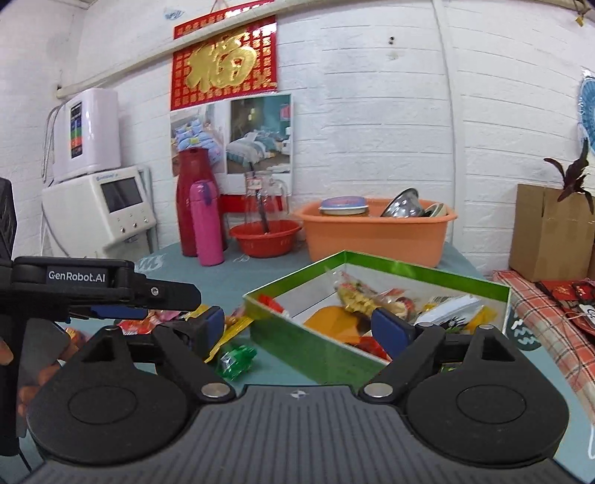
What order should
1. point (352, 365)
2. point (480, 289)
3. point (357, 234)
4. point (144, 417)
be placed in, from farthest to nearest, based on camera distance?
point (357, 234), point (480, 289), point (352, 365), point (144, 417)

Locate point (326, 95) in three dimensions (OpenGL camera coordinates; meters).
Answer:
(0.069, 0.383, -0.650)

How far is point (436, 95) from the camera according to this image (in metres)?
0.59

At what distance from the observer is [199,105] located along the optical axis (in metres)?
0.71

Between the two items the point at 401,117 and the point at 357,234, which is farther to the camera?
the point at 401,117

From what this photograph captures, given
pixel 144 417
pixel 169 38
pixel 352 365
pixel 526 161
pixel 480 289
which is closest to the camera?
pixel 144 417

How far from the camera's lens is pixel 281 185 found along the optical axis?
0.69 m

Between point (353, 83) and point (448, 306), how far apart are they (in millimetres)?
615

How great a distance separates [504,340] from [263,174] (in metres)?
0.66

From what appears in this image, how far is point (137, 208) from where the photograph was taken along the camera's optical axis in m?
0.77

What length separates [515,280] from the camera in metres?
0.55

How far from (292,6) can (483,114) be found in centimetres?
59.6

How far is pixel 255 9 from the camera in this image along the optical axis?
1.841 feet

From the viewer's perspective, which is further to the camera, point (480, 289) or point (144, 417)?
point (480, 289)

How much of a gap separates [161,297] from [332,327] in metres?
0.20

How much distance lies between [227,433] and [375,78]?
760 mm

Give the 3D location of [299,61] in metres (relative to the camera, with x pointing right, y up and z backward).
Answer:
(-0.003, 0.487, -0.633)

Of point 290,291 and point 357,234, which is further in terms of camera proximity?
point 357,234

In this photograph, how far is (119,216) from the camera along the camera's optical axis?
69.1 cm

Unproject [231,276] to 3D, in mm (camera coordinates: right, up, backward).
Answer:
(-140, -68, -556)

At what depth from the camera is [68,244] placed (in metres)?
0.69

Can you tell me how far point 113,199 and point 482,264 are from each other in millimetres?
1097

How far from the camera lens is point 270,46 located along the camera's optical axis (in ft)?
2.05
